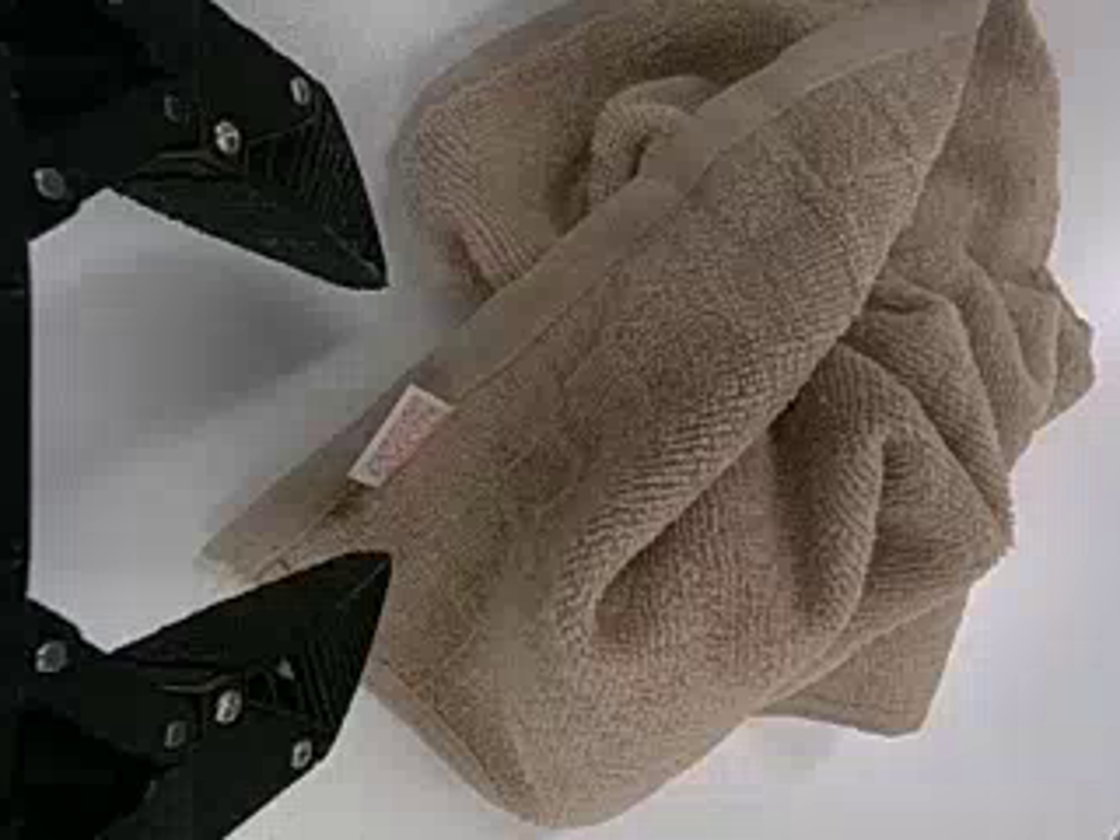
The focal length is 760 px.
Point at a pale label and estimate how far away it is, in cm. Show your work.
Position in the image: (400, 435)
Endpoints: (367, 484), (433, 393)
Apparent span = sqrt((433 - 367)^2 + (484 - 393)^2) = 112 px
Real span: about 3.0 cm
Depth = focal length * real span / apparent span = 760 * 3.0 / 112 = 20.4 cm
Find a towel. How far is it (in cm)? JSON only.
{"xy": [701, 404], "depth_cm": 16.4}
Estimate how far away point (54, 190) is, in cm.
9.8
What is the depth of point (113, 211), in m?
0.167
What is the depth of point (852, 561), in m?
0.164
